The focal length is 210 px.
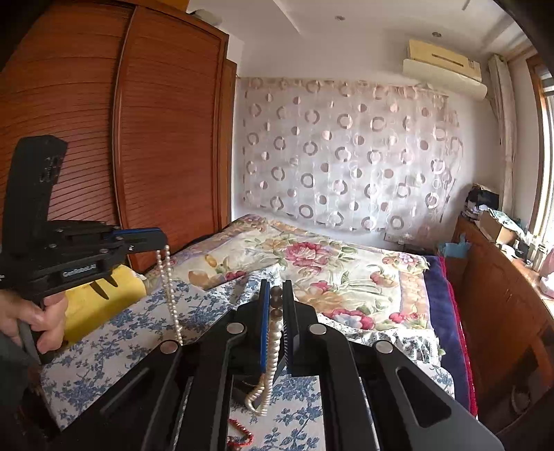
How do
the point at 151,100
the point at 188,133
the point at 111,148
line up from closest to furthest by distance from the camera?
the point at 111,148
the point at 151,100
the point at 188,133

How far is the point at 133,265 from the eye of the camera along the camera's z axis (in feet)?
2.874

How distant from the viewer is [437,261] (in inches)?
43.69

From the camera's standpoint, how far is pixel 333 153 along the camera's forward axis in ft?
6.203

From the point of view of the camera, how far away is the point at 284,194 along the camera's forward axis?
7.346 ft

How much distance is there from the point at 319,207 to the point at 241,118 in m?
1.316

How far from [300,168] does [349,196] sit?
559 millimetres

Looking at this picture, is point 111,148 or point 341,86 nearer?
point 111,148

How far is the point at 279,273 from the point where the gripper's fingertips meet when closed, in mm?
909

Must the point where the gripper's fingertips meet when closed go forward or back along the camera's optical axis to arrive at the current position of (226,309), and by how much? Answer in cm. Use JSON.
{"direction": "forward", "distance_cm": 29.9}

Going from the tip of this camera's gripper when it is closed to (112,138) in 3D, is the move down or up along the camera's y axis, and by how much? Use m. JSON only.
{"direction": "up", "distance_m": 0.435}

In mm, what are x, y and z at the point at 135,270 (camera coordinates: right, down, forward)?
(-703, 184, 894)

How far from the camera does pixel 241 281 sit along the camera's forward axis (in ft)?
2.976

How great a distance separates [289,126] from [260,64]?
0.876m

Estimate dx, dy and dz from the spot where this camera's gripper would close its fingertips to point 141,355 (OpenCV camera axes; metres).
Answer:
(-0.246, 0.184, 0.156)

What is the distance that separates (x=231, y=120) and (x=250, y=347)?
2.439 m

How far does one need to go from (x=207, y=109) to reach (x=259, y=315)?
53.71 inches

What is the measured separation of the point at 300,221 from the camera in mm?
2273

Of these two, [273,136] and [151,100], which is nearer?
[151,100]

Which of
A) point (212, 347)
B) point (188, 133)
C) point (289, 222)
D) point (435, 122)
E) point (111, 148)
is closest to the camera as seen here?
point (212, 347)

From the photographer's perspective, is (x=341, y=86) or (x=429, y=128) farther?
(x=341, y=86)

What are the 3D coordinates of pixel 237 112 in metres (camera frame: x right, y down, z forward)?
(-0.435, -1.358, 2.099)

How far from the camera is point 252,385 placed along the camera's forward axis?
26.1 cm

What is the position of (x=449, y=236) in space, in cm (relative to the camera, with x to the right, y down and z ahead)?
(174.0, 2.4, 161.7)

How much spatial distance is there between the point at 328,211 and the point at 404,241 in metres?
0.847

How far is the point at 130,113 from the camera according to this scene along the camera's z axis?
66.4 centimetres

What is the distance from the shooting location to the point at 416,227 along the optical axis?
174.2 centimetres
